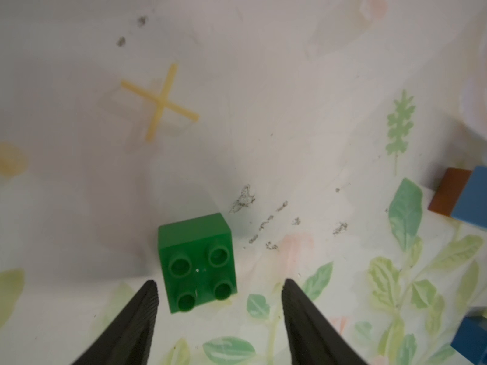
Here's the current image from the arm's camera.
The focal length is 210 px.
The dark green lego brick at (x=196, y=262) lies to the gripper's left.
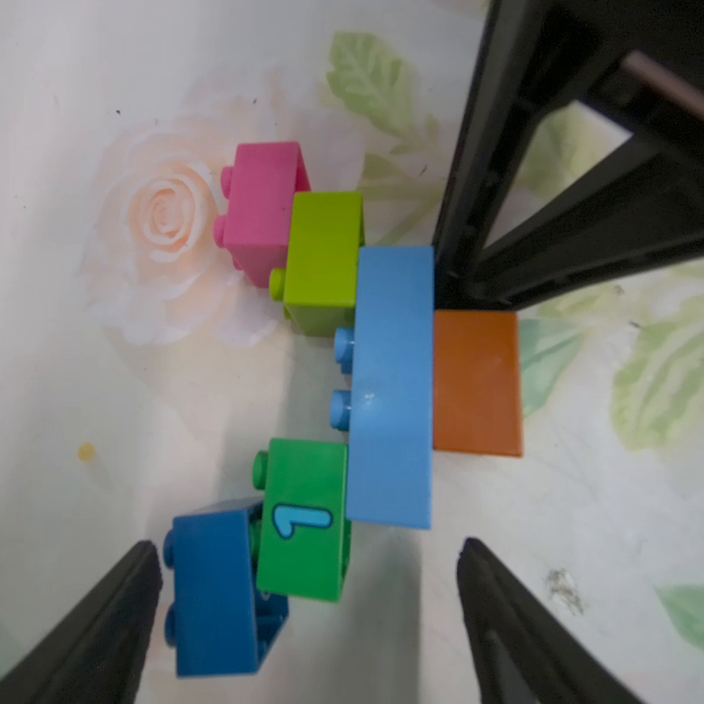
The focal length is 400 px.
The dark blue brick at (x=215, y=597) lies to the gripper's left.
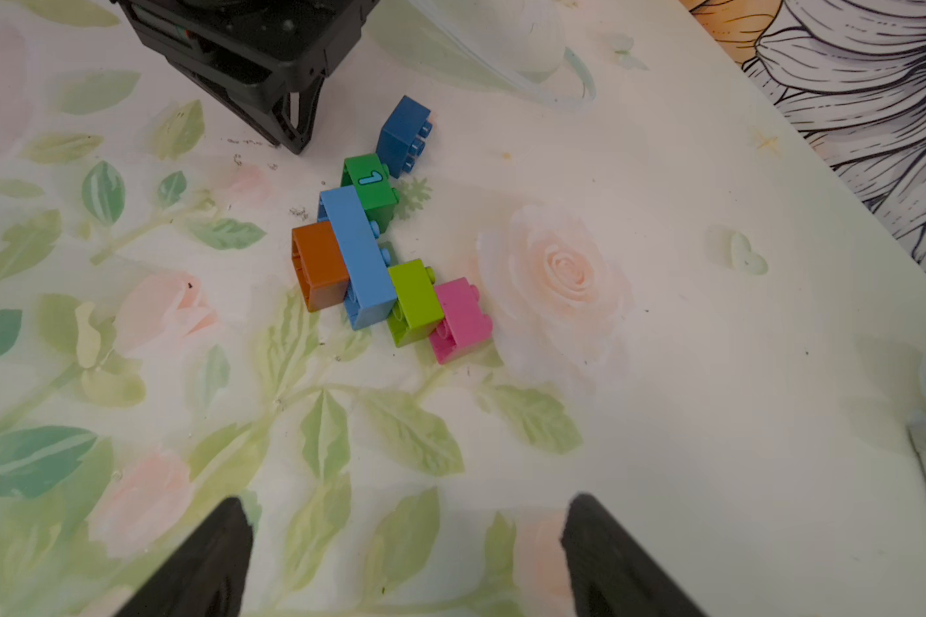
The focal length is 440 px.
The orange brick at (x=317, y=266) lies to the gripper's left.
